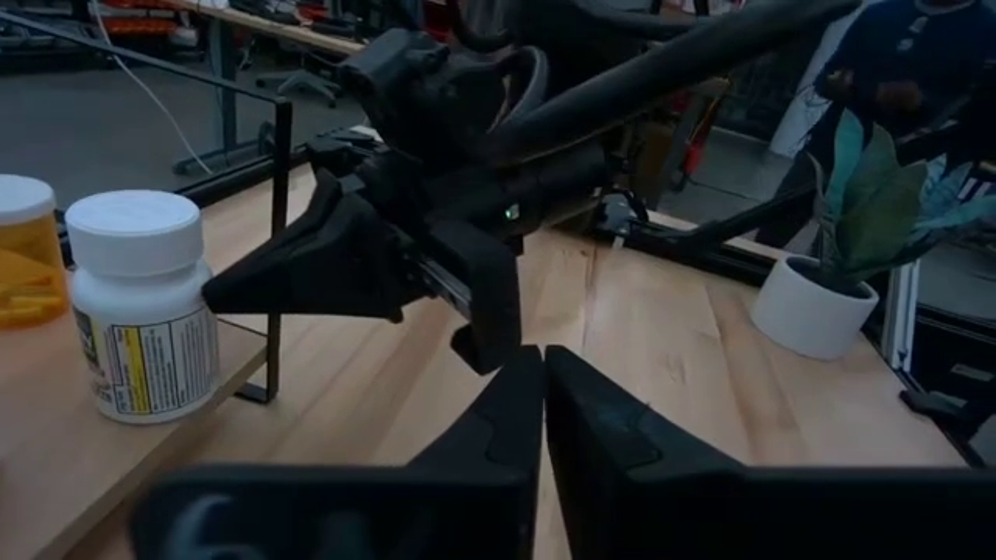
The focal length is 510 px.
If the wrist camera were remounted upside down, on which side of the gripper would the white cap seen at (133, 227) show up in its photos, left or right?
Right.

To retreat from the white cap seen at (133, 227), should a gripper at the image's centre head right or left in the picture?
Right.

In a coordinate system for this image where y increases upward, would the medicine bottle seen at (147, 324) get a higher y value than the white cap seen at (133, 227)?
No.

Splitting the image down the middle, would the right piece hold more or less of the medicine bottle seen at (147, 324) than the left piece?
Less.

